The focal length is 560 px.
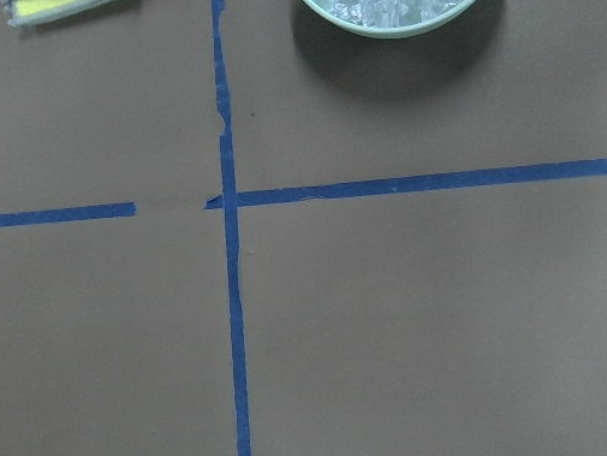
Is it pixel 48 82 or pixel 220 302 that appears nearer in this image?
pixel 220 302

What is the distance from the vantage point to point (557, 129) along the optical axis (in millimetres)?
334

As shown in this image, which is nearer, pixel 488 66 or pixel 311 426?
pixel 488 66

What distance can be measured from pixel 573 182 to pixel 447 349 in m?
0.128

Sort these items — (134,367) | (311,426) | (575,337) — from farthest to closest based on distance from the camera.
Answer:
(134,367)
(311,426)
(575,337)

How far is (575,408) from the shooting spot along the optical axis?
0.331 m

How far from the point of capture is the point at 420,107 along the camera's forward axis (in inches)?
13.92

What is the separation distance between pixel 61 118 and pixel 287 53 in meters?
0.177

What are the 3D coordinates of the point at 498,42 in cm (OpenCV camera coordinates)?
(12.1, -11.5, 34.2)

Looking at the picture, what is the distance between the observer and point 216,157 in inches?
15.19

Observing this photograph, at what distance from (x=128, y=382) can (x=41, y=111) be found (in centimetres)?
21.0

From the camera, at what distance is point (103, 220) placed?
40.6 centimetres

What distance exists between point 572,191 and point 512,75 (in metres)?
0.080

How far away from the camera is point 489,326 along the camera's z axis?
343 mm

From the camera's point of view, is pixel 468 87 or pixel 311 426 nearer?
pixel 468 87

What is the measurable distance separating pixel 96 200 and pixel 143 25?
0.130m

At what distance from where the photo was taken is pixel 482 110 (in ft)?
1.130

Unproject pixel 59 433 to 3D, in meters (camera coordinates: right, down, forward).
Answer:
(-0.180, 0.152, 0.414)

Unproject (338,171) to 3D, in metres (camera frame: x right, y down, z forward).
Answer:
(0.023, -0.037, 0.366)

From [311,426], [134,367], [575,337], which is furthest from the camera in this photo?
[134,367]

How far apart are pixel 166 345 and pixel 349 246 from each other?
14.8 centimetres

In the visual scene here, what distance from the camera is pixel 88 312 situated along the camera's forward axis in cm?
40.9

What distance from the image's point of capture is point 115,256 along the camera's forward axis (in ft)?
1.325
